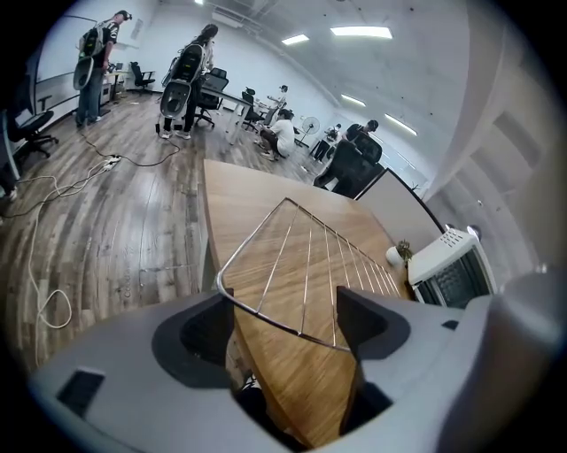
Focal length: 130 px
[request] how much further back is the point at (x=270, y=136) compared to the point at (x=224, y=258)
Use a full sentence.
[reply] The camera's distance to the point at (x=270, y=136) is greater than its distance to the point at (x=224, y=258) by 201 cm.
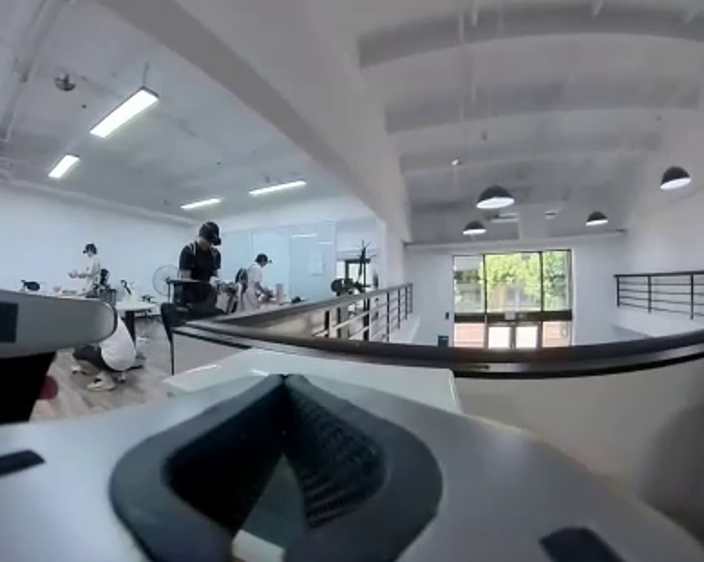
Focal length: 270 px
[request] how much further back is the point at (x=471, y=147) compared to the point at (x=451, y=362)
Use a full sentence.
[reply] The camera's distance to the point at (x=471, y=147) is greater than its distance to the point at (x=451, y=362) by 370 cm.
